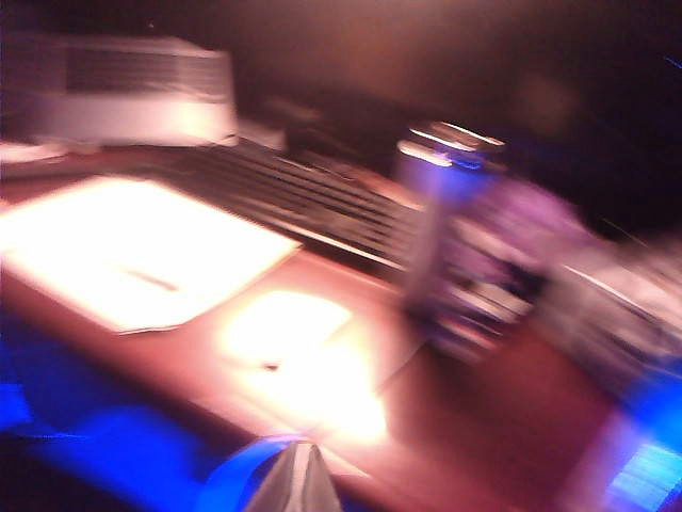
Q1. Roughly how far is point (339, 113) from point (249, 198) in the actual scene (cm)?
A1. 27.3

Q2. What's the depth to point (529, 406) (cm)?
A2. 43.9

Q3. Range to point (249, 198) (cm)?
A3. 66.1

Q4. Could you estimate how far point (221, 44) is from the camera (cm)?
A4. 85.3

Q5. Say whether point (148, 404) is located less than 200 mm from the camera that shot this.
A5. No.

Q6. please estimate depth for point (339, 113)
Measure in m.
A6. 0.839

